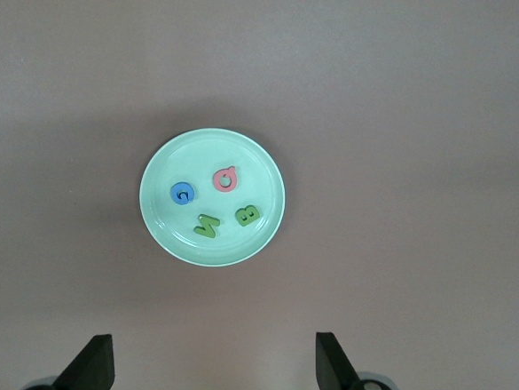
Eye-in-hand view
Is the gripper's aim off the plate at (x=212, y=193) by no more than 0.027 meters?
no
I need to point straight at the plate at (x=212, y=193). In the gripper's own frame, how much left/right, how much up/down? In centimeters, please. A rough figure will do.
2 left and 5 up
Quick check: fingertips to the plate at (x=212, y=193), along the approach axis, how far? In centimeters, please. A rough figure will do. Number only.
33
